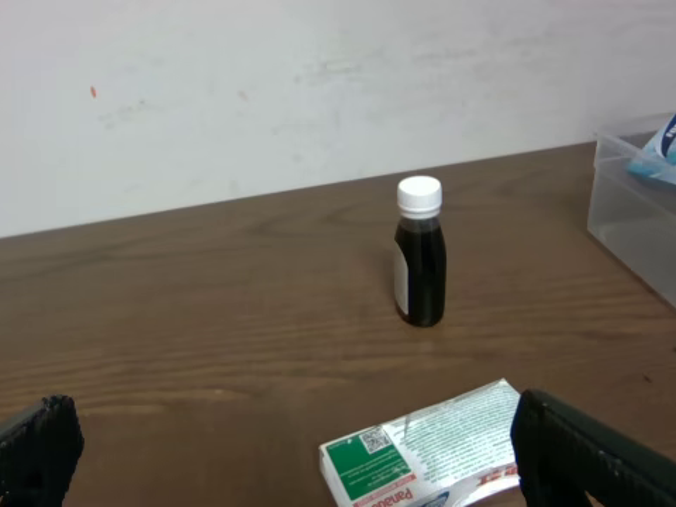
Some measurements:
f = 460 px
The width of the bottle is 3.5 cm.
